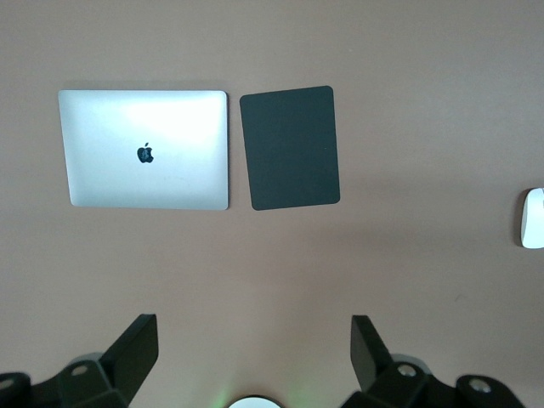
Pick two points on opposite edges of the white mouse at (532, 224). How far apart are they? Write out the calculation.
Physical size ≈ 11.0 cm
Edges: (532, 189), (532, 248)
Size in the image = 248 - 189 = 59 px
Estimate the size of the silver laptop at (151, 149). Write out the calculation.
Physical size ≈ 30.2 cm
Edges: (65, 149), (227, 150)
Size in the image = √((227 - 65)² + (150 - 149)²) = 162 px
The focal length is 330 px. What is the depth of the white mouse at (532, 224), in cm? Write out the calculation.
Depth = focal length × physical size / size in the image = 330 × 11.0 / 59 = 61.5 cm
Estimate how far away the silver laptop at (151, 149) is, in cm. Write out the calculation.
Depth = focal length × physical size / size in the image = 330 × 30.2 / 162 = 61.5 cm
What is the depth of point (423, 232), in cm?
61.7
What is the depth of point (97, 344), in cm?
69.1
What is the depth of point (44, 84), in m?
0.58
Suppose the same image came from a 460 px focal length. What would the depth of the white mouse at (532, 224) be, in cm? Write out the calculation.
Depth = focal length × physical size / size in the image = 460 × 11.0 / 59 = 85.8 cm
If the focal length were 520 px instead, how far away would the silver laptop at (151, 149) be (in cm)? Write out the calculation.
Depth = focal length × physical size / size in the image = 520 × 30.2 / 162 = 96.9 cm
